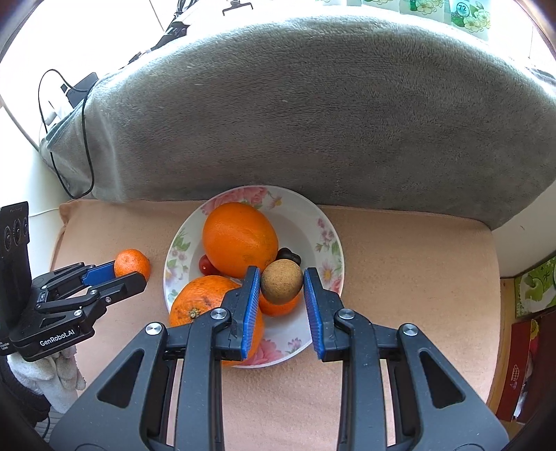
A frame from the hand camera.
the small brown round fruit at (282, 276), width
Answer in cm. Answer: The width across the small brown round fruit at (282, 276) works out to 2.5 cm.
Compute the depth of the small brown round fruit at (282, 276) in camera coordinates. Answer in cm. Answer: The small brown round fruit at (282, 276) lies at roughly 11.0 cm from the camera.
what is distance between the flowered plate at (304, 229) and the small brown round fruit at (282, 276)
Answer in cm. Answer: The straight-line distance between the flowered plate at (304, 229) and the small brown round fruit at (282, 276) is 9.5 cm.
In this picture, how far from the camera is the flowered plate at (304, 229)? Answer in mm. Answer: The flowered plate at (304, 229) is at a depth of 201 mm.
